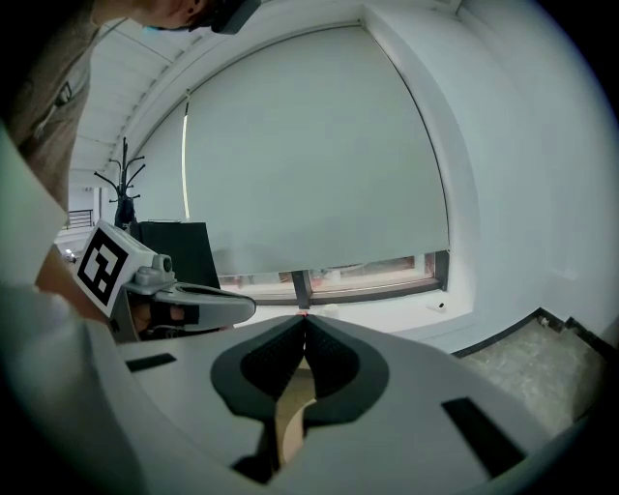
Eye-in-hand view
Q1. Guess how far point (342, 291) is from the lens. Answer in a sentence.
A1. I'd estimate 94.3 cm.

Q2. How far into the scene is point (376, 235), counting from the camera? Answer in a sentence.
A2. That's 69.1 cm.

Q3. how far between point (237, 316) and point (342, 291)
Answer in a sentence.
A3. It's about 89.5 cm.

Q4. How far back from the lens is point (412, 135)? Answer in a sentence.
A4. Point (412, 135) sits about 56.0 cm away.

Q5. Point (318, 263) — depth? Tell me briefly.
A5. About 78.0 cm.

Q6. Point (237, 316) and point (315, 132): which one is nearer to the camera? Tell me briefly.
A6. Going with point (237, 316).

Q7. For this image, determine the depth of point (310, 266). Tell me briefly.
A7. Maybe 79.3 cm.

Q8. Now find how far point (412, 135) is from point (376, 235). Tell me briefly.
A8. Straight line: 57.3 cm.

